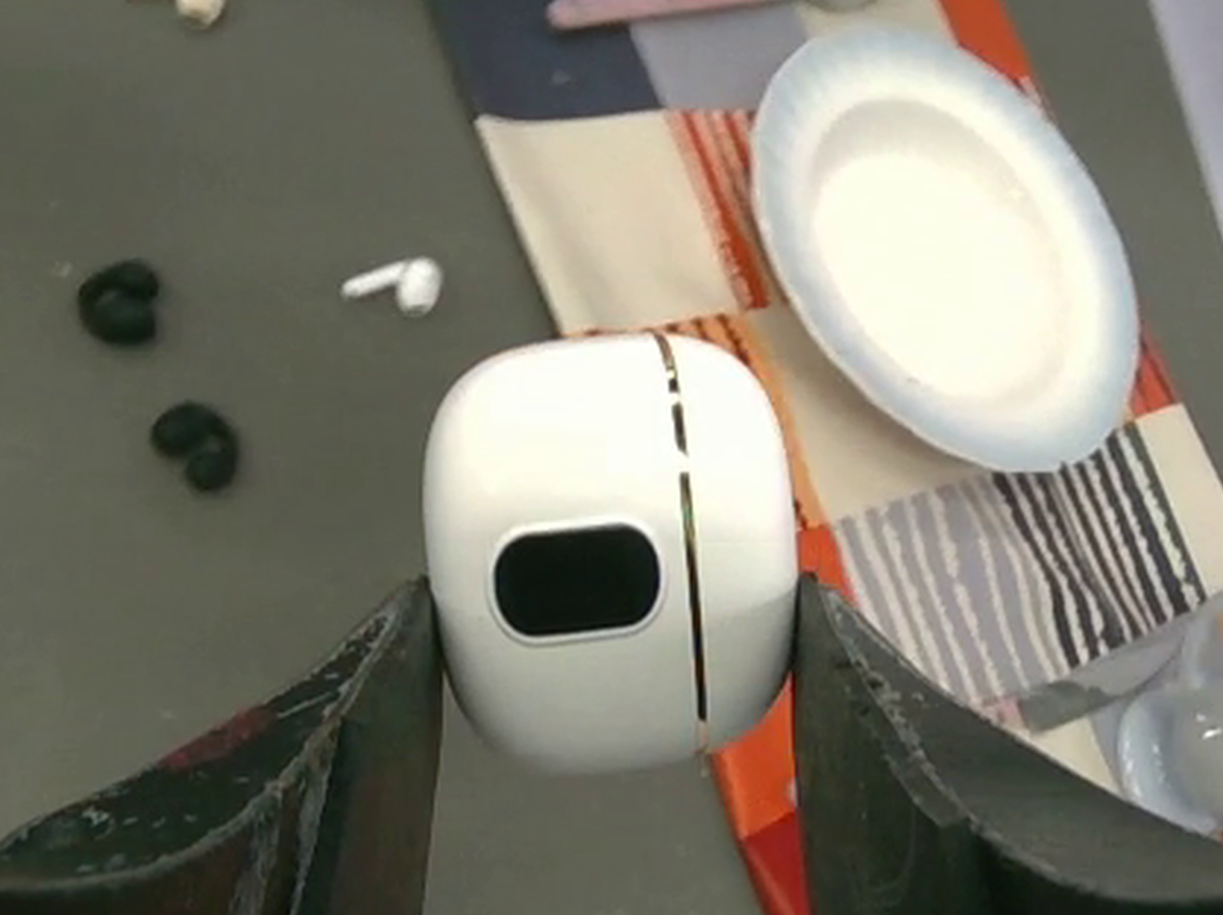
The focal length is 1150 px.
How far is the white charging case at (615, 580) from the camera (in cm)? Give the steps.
Physical span ≈ 5.1 cm
Opposite edges: (586, 341), (639, 766)
Span in pixels = √((639 - 586)² + (766 - 341)²) = 428 px
Depth = focal length · physical span / span in pixels = 1150 · 5.1 / 428 = 13.7 cm
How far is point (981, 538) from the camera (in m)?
0.480
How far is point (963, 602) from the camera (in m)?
0.470
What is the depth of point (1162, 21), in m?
0.718
